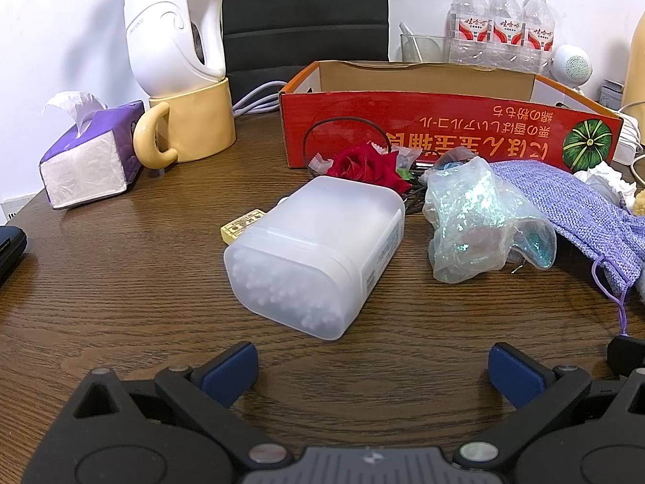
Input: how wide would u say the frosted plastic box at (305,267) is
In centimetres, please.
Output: 6.3 centimetres.
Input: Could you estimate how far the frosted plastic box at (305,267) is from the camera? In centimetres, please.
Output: 14.5 centimetres.
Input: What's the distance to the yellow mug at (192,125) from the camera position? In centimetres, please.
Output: 32.1 centimetres.
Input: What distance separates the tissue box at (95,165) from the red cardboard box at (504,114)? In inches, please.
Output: 14.9 inches.
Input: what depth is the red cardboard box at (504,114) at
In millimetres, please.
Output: 278 millimetres.
